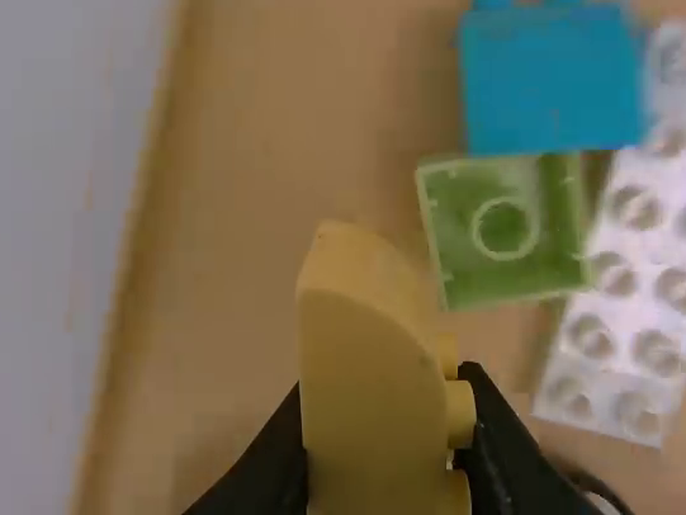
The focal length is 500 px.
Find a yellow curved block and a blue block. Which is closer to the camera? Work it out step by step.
Yellow curved block: pixel (383, 414), depth ≈ 7.0 cm
Blue block: pixel (549, 67), depth ≈ 9.3 cm
Compare the depths: 7.0 < 9.3
Answer: yellow curved block
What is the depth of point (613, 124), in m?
0.090
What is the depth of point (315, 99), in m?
0.125
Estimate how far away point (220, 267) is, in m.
0.137
